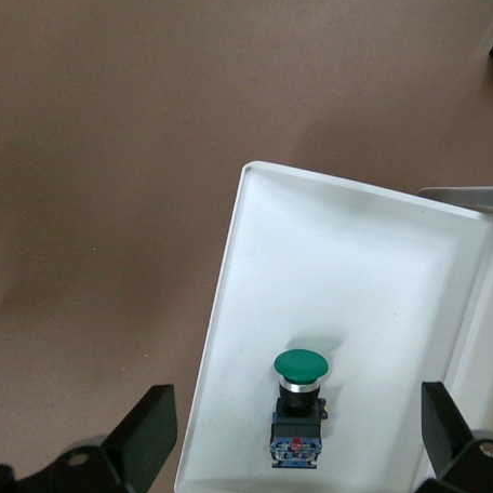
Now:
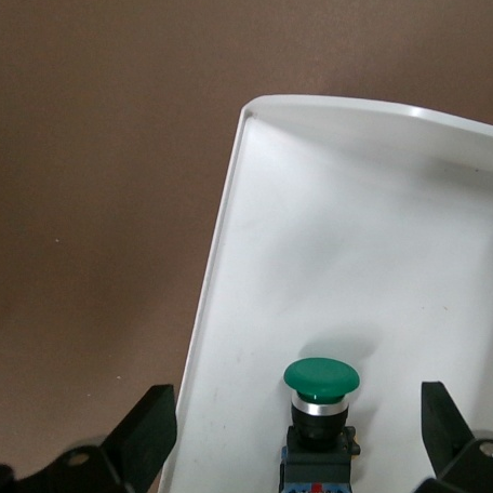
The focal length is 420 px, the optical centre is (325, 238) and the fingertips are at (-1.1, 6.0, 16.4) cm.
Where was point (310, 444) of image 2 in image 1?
[292, 411]
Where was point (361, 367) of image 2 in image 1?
[331, 356]
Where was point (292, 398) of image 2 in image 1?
[280, 379]
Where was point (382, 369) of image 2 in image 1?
[346, 357]
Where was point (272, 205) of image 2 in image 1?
[267, 238]
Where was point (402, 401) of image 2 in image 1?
[361, 381]
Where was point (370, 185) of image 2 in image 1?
[340, 223]
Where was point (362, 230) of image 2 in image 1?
[334, 257]
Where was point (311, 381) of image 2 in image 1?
[293, 368]
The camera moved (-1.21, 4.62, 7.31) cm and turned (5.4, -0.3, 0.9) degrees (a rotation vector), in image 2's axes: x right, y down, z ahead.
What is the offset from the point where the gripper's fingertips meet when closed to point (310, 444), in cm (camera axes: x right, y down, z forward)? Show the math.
Same point in image 1: (292, 411)
Lens distortion: small
Corrected for the turn = (292, 411) rotated by (-5.4, 0.3, -0.9) degrees = (296, 460)
Disparity in y = 460 - 444 = 16 px
Pixels from centre = 460 - 238 = 222 px
Depth = (focal length × move down - pixels from centre × move ahead) / disparity = (420 × 4.62 - 222 × 7.31) / 16 = (1940.4 - 1622.82) / 16 = 317.58 / 16 = 19.8 cm
Right of the camera = (x - centre x) × depth / focal length = (310 - 325) × 19.8 / 420 = -0.7 cm
Down from the camera = (y - centre y) × depth / focal length = (444 - 238) × 19.8 / 420 = 9.7 cm
From the fingertips = (right, down, depth) - fingertips = (-0.7, 9.7, 19.8) - (-1.1, 6.0, 16.4) = (0.4, 3.7, 3.4) cm
Would closing now pinch that exact spot? no
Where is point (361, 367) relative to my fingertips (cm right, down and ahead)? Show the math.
Same point in image 1: (331, 356)
Lens distortion: small
Corrected for the turn = (331, 356) rotated by (-5.4, 0.3, -0.9) degrees = (336, 400)
Disparity in y = 400 - 367 = 33 px
Pixels from centre = 400 - 238 = 162 px
Depth = (focal length × move down - pixels from centre × move ahead) / disparity = (420 × 4.62 - 162 × 7.31) / 33 = (1940.4 - 1184.22) / 33 = 756.18 / 33 = 22.9 cm
Right of the camera = (x - centre x) × depth / focal length = (361 - 325) × 22.9 / 420 = 2.0 cm
Down from the camera = (y - centre y) × depth / focal length = (367 - 238) × 22.9 / 420 = 7.0 cm
From the fingertips = (right, down, depth) - fingertips = (2.0, 7.0, 22.9) - (-1.1, 6.0, 16.4) = (3.1, 1.0, 6.5) cm
Would closing now pinch that exact spot? no
